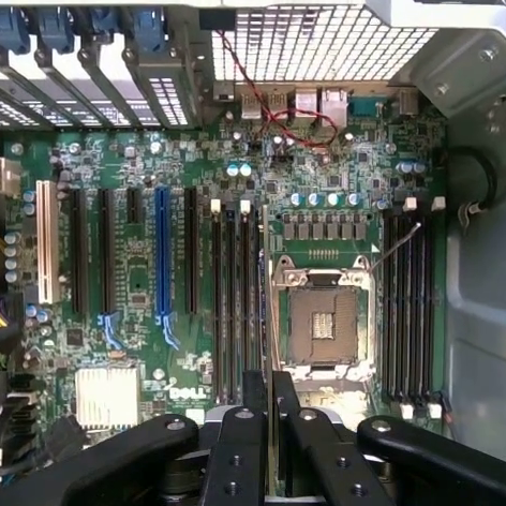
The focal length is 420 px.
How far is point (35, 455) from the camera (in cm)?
25.4
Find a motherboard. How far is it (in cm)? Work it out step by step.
Location: (177, 262)
Opposite edges: (5, 276), (444, 262)
Span in the image = √((444 − 5)² + (276 − 262)²) = 439 px
Actual span ≈ 31.7 cm
Distance = focal length × actual span / span in the image = 420 × 31.7 / 439 = 30.3 cm
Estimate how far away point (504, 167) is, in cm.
24.5
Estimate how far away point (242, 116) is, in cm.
28.7
